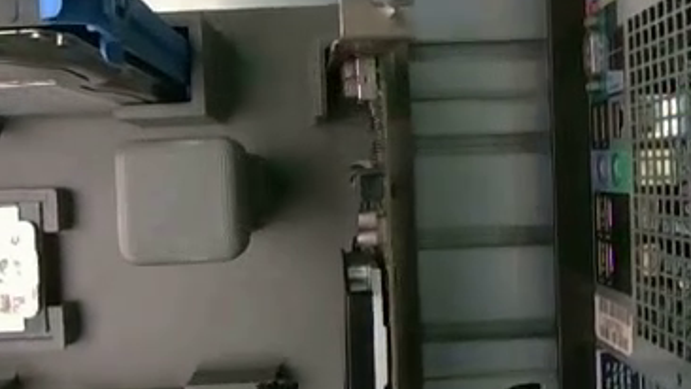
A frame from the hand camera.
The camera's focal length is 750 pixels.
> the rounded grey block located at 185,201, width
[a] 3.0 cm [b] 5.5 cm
a
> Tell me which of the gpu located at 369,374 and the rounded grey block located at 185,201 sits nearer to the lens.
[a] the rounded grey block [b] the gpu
a
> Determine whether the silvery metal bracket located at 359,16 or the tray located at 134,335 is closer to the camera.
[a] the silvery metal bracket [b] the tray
a
